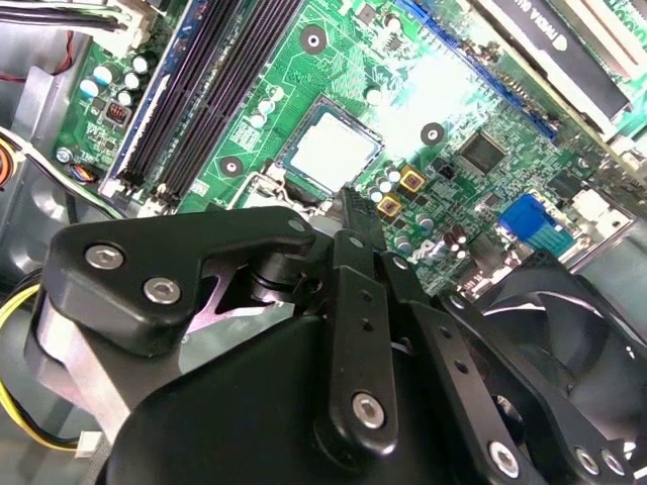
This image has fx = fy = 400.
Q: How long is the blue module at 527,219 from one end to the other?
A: 37 millimeters
